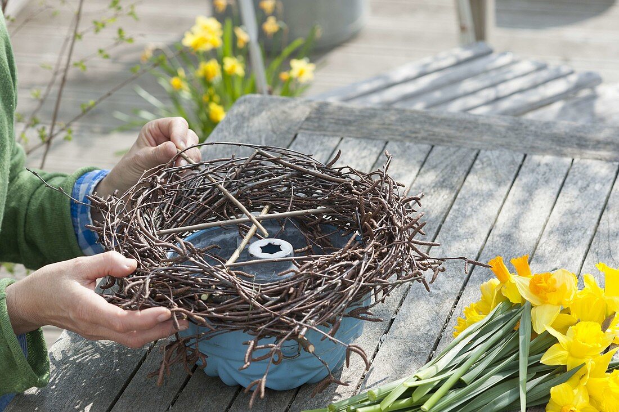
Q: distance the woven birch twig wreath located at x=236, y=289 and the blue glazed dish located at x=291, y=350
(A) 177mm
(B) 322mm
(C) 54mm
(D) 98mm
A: D
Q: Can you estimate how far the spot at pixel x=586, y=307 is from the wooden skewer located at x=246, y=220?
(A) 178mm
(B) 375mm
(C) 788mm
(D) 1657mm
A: B
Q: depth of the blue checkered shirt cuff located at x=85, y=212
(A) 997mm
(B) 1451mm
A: B
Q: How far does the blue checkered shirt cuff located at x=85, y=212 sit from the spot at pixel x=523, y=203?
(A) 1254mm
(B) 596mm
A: B
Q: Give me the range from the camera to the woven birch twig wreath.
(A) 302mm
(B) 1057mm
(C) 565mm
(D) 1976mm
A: B
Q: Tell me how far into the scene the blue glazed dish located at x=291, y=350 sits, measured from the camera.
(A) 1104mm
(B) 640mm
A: A
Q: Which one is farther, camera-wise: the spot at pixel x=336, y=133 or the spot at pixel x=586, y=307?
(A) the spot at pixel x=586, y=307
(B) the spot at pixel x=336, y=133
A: B
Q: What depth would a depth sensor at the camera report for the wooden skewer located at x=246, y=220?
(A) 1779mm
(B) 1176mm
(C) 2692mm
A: B
